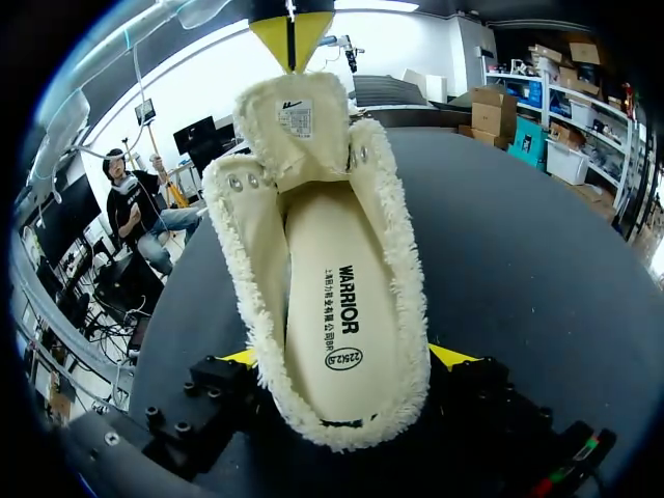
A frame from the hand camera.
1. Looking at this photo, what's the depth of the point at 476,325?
11.6 cm
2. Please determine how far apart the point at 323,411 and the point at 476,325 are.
10.3 cm
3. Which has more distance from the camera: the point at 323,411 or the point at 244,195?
The point at 244,195
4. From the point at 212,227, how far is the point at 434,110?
194.2 cm
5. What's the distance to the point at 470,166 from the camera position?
32.2 cm
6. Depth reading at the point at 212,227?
26.5 cm
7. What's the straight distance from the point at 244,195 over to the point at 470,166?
38.4 cm
